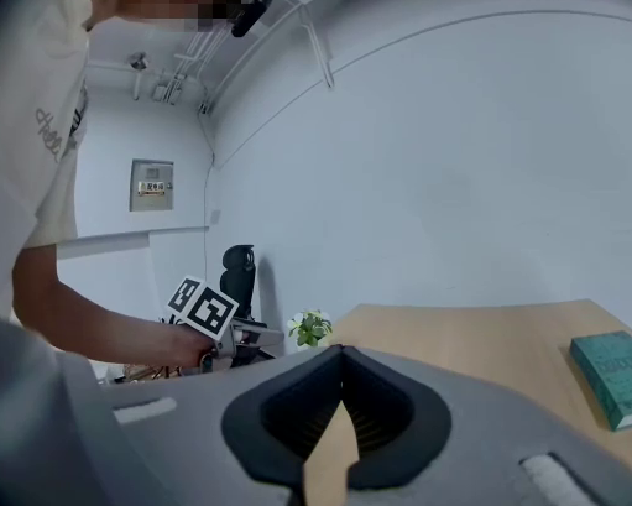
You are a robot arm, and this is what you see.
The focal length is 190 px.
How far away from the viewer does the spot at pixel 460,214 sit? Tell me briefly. I'd say 57.7 centimetres.
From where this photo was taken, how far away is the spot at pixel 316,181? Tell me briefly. Somewhere near 102.7 centimetres.
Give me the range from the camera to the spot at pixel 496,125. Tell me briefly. Roughly 42.8 centimetres.
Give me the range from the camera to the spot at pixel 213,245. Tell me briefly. It's about 198.1 centimetres away.
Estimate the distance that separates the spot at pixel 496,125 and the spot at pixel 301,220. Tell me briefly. I get 106.9 centimetres.
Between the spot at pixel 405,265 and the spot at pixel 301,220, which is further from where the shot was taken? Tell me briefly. The spot at pixel 301,220 is farther.
